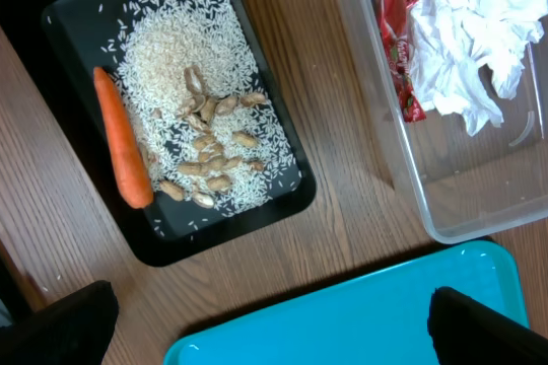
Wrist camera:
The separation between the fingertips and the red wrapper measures 0.24 m.
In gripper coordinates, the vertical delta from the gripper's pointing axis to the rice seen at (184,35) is 0.06 m up.
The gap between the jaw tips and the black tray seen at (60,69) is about 0.32 m.
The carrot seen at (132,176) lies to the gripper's left.
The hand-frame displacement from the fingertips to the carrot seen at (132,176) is 0.13 m left, 0.06 m down and 0.21 m forward.
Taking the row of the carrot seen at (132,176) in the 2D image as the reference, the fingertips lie below it.
